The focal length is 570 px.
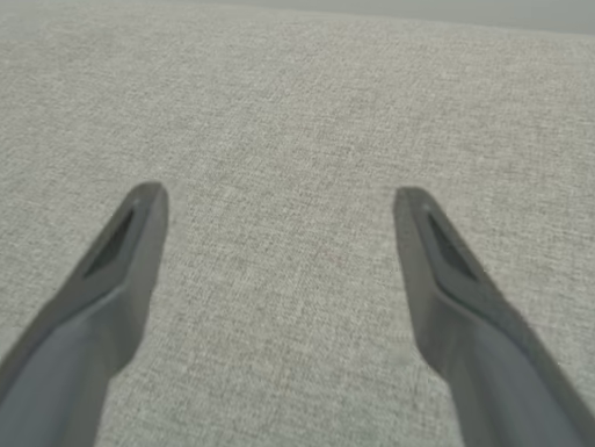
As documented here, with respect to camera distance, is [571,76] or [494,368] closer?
[494,368]

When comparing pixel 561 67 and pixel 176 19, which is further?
pixel 176 19

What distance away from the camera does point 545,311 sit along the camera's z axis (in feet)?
0.563

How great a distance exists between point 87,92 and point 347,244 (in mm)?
167

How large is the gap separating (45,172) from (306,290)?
0.128 m

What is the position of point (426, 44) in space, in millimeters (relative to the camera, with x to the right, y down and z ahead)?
(71, -98, 307)

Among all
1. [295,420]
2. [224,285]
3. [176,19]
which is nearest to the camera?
[295,420]

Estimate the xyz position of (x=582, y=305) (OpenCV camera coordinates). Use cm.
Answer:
(8.2, 2.3, 17.2)

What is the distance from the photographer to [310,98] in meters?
0.261

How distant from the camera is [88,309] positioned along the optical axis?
7.9cm

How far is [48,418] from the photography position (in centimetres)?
6.6

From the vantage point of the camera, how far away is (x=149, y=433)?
0.507 ft

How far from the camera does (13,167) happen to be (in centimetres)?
23.8

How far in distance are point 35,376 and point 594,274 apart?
16.4 centimetres

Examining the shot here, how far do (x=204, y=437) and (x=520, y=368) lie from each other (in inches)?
3.98

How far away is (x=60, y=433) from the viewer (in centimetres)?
6.6

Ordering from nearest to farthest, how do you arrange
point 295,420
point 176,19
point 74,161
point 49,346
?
point 49,346, point 295,420, point 74,161, point 176,19

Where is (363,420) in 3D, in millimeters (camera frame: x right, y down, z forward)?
(17, 50, 153)

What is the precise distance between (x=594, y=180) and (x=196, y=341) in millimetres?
149

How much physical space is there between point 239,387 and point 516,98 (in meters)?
0.177

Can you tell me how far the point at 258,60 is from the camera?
0.961 feet

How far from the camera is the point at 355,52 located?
0.297 metres
